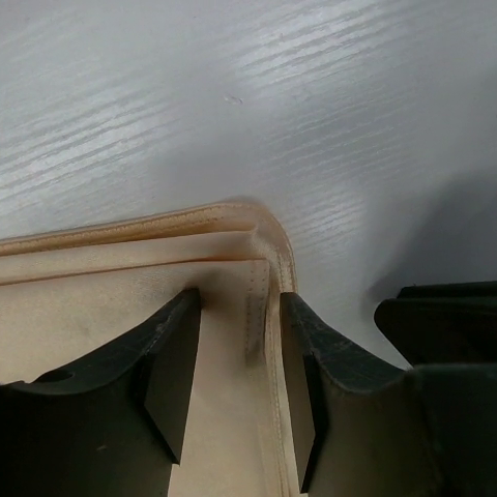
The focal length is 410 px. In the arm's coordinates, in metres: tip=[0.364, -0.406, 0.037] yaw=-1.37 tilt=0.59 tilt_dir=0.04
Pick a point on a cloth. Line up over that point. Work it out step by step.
Cloth: at (13, 310)
Going straight down, the gripper lands at: (237, 289)
Error right in the image ≈ -0.088 m
Error up in the image ≈ -0.008 m
Image right, in the arm's axes = (cos(yaw), sin(yaw)) = (cos(-1.37), sin(-1.37)) = (0.199, -0.980)
Image up, in the arm's axes = (-sin(yaw), cos(yaw)) = (0.980, 0.199)
Move = error right * image right + error up * image up = -0.088 * (0.199, -0.980) + (-0.008) * (0.980, 0.199) = (-0.025, 0.085) m
New position = tip + move = (0.364, -0.406) + (-0.025, 0.085) = (0.339, -0.321) m
Length of the move = sqrt((-0.025)^2 + 0.085^2) = 0.089 m
Lined up to begin with (within 0.02 m)? 0.089 >= 0.02, so no
